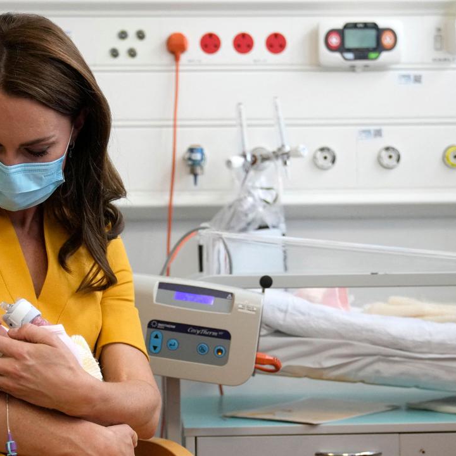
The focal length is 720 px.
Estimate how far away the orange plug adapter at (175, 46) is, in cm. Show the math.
Edges: (177, 32), (177, 60)
Real size: about 9.8 cm
Size in pixels = 60 - 32 = 28 px
Distance from the camera = focal length * real size / size in pixels = 720 * 9.8 / 28 = 252.0 cm
